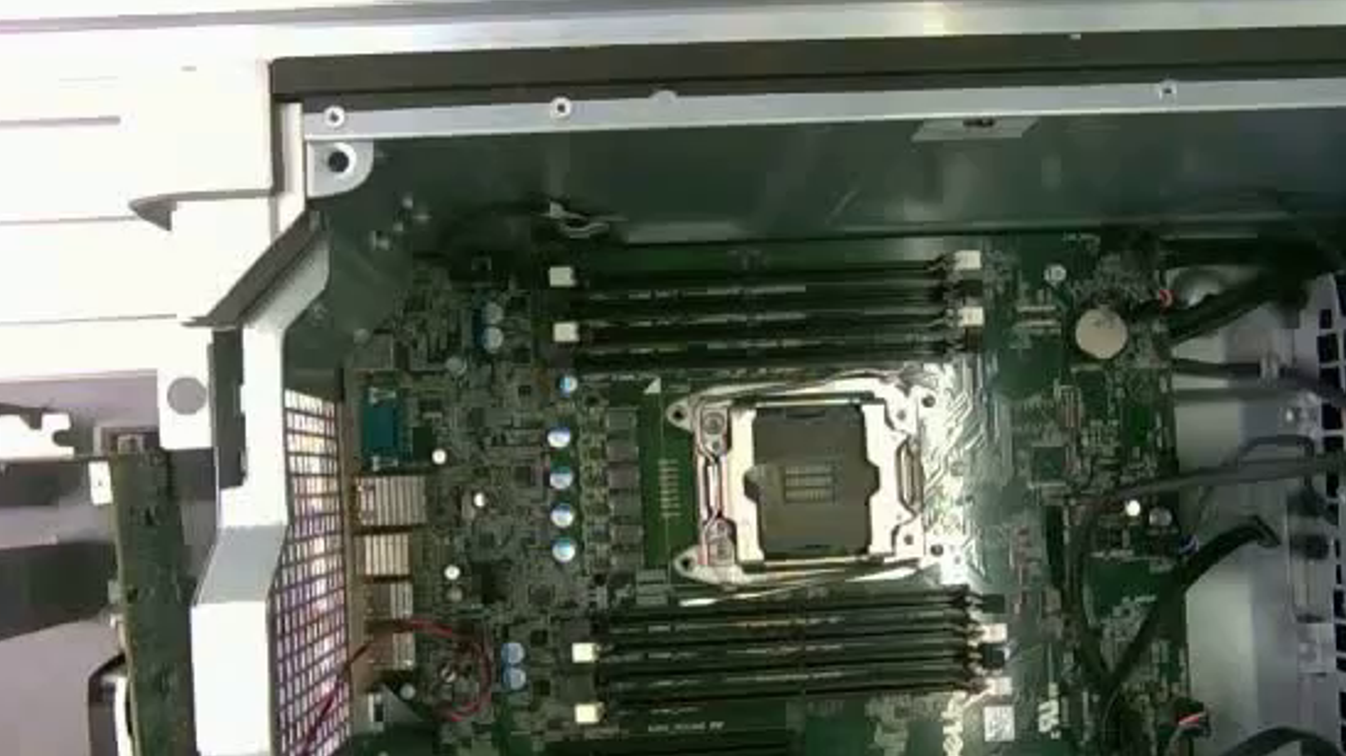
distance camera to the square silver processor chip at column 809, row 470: 360mm
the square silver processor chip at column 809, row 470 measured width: 83mm
